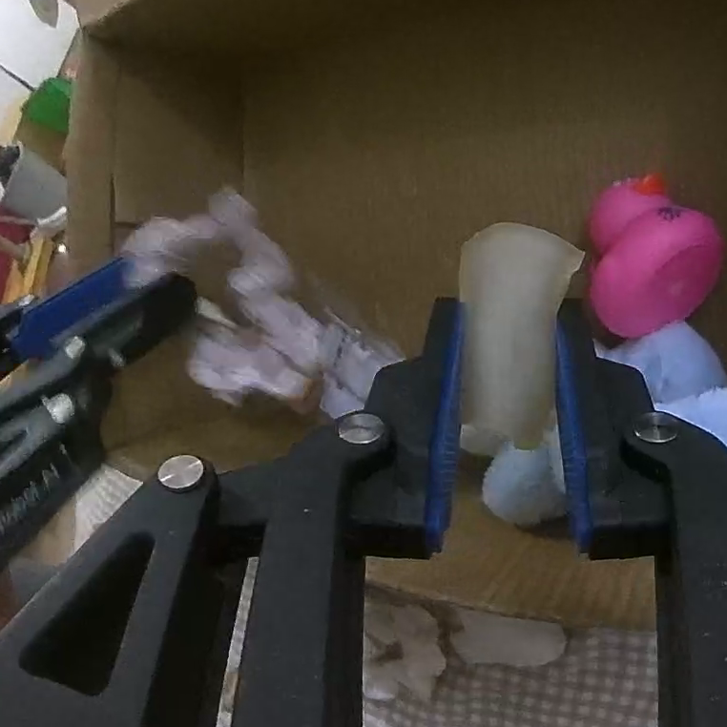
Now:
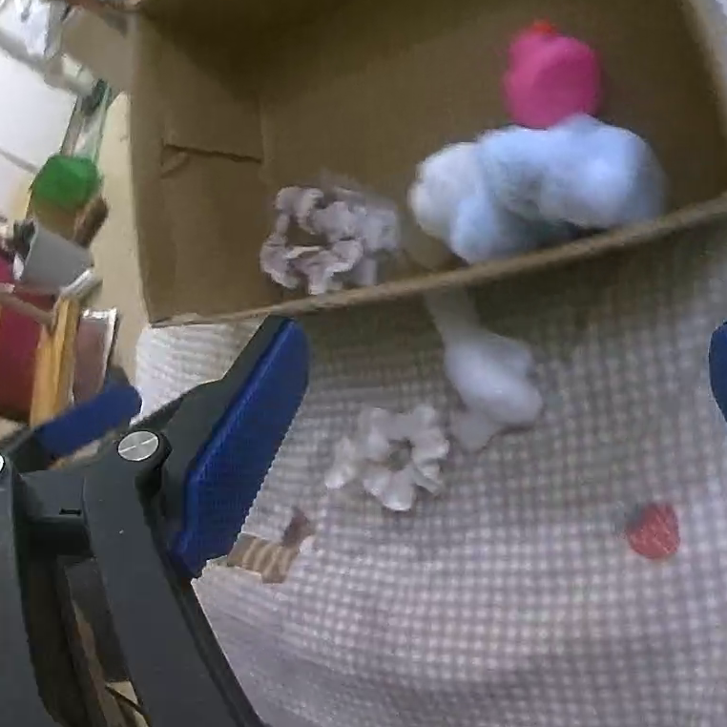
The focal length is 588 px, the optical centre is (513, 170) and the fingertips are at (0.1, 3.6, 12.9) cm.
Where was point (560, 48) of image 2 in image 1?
[683, 237]
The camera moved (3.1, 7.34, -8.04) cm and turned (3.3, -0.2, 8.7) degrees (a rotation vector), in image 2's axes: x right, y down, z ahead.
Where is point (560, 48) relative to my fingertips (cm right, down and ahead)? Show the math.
Match in image 1: (683, 237)
Lens distortion: small
With the camera's turn undone = (683, 237) rotated by (-3.3, 0.2, -8.7) degrees = (697, 245)
Disparity in y = 245 - 48 = 197 px
Pixels from centre = 245 - 170 = 75 px
Depth = (focal length · move down - pixels from centre · move ahead) / disparity = (588 · 7.34 - 75 · (-8.04)) / 197 = (4315.92 - (-603)) / 197 = 4918.92 / 197 = 25.0 cm
Right of the camera = (x - centre x) · depth / focal length = (560 - 513) · 25.0 / 588 = 2.0 cm
Down from the camera = (y - centre y) · depth / focal length = (48 - 170) · 25.0 / 588 = -5.2 cm
Offset = (right, down, depth) - fingertips = (2.0, -5.2, 25.0) - (0.1, 3.6, 12.9) = (1.9, -8.8, 12.1) cm
Would closing now pinch that exact spot? no
